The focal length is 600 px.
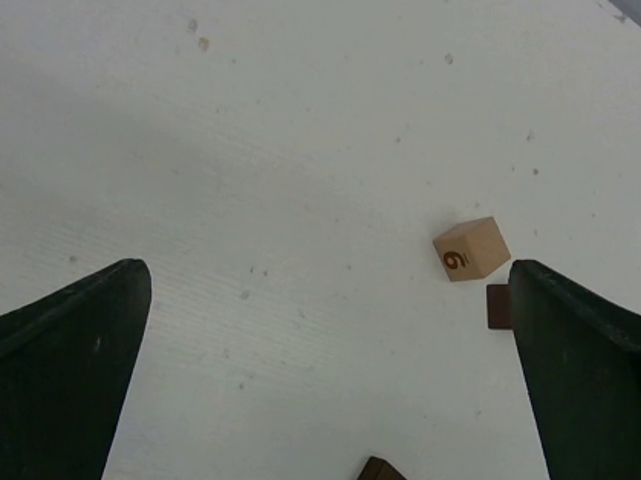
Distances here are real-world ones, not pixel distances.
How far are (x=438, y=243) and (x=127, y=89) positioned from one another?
0.671ft

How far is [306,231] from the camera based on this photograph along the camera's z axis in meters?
0.337

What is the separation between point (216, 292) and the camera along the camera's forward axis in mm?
307

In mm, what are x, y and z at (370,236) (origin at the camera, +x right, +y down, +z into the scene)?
(31, -3, 359)

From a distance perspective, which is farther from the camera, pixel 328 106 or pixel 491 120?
pixel 491 120

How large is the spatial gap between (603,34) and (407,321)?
1.129 ft

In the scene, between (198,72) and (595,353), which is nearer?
(595,353)

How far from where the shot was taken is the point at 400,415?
0.351 meters

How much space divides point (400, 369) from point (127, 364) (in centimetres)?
23.8

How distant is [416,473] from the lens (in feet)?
1.151

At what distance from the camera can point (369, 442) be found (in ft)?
1.109

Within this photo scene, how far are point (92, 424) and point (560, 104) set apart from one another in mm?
445

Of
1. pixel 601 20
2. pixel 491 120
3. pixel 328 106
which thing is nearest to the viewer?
pixel 328 106

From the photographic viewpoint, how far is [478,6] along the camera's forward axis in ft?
1.431

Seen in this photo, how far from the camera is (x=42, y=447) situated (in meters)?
0.105

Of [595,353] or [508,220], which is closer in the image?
[595,353]

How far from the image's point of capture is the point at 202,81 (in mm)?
319

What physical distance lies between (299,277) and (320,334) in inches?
1.31

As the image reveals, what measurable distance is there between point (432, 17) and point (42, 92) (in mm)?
262

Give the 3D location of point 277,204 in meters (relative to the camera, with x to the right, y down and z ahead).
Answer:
(-0.023, -0.020, 0.331)

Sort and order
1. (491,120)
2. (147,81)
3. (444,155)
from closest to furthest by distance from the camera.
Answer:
(147,81), (444,155), (491,120)

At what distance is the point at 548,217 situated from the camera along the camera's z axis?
1.447ft

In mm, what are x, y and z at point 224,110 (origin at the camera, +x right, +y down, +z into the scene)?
(-52, -70, 323)
